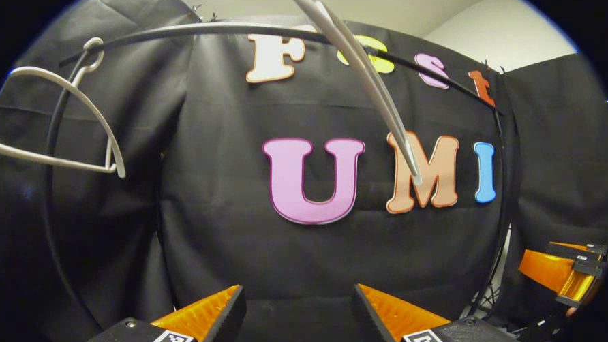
<question>The point at (233, 256) closer than the point at (232, 63)? Write 1 for yes and 0 for no.</question>
<answer>1</answer>
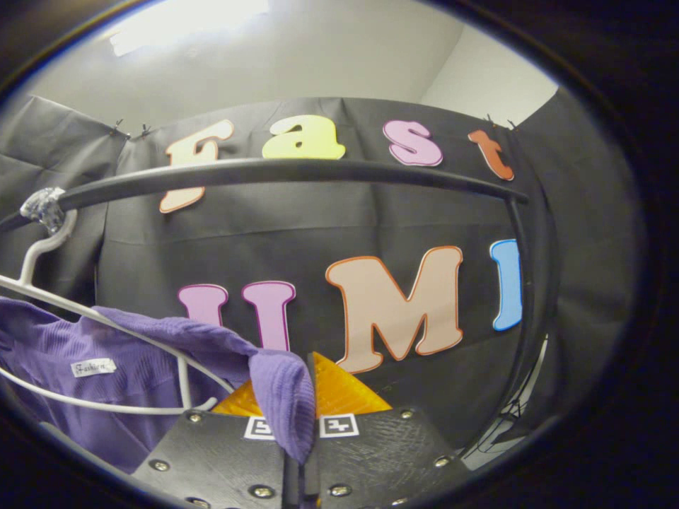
<question>The point at (186, 204) closer than the point at (302, 113)? Write 1 for yes and 0 for no.</question>
<answer>1</answer>
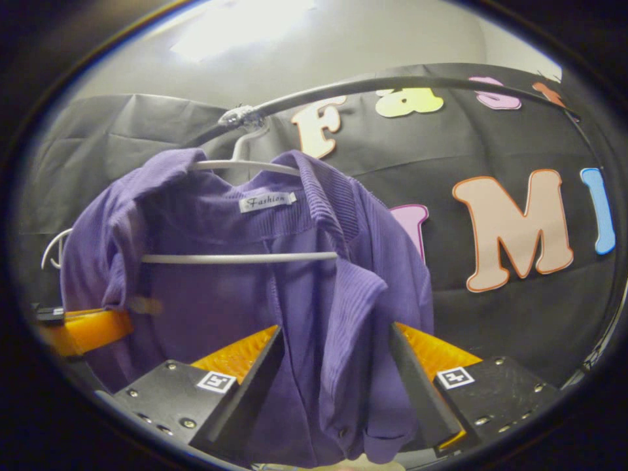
<question>The point at (394, 137) closer than the point at (356, 329)? Write 1 for yes and 0 for no.</question>
<answer>0</answer>
